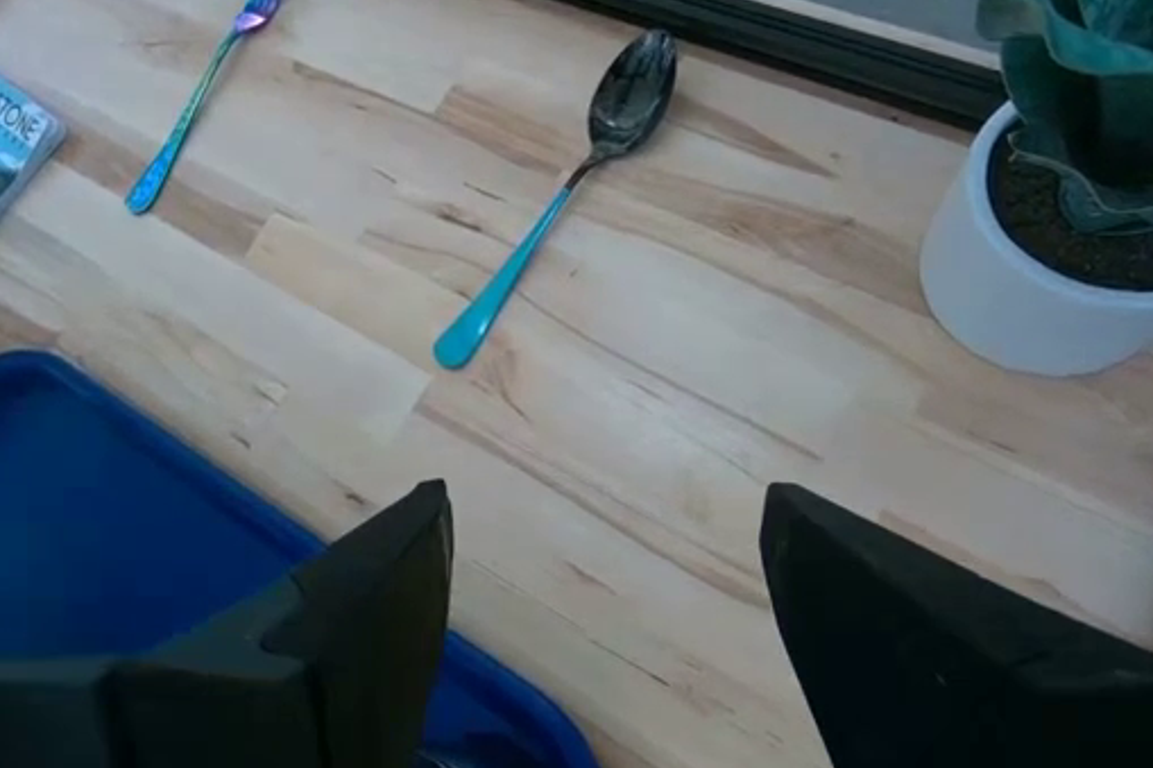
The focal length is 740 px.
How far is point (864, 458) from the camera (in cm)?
32.0
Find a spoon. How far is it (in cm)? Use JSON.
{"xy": [637, 84], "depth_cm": 38.2}
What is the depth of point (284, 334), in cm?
41.2
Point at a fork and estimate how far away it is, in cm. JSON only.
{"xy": [155, 180], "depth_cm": 47.1}
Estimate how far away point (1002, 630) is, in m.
0.064
